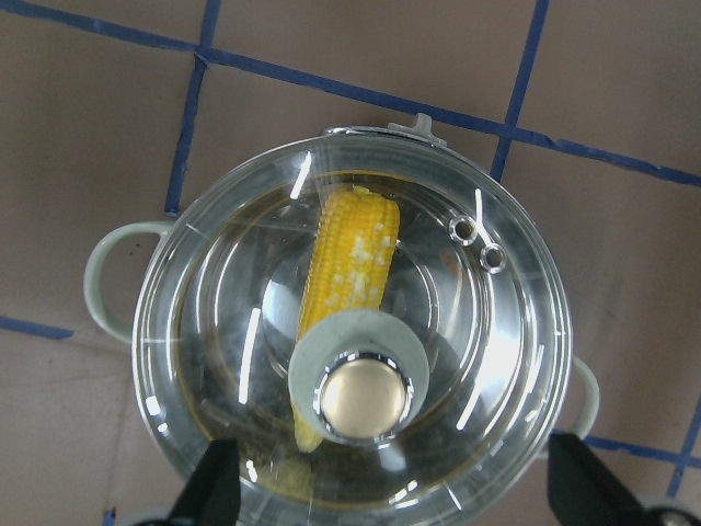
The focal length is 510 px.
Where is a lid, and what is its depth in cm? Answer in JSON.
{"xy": [395, 402], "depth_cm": 22.3}
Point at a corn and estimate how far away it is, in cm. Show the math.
Location: (358, 224)
Endpoints: (311, 258), (387, 275)
Size in the image = sqrt((387 - 311)^2 + (275 - 258)^2) = 78 px
Actual size: about 4.9 cm
Distance from the camera = focal length * actual size / size in the image = 510 * 4.9 / 78 = 32.0 cm
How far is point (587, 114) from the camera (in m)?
0.41
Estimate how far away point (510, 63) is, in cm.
39.6
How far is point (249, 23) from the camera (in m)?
0.38
